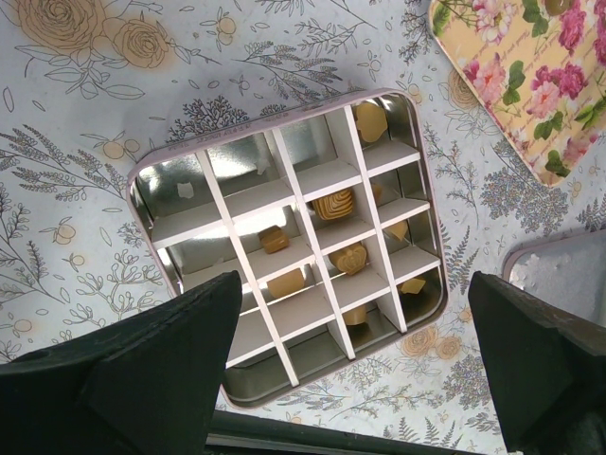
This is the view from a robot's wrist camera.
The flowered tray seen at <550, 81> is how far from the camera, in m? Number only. 0.364
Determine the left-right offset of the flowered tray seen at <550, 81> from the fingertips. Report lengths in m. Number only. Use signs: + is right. +0.172
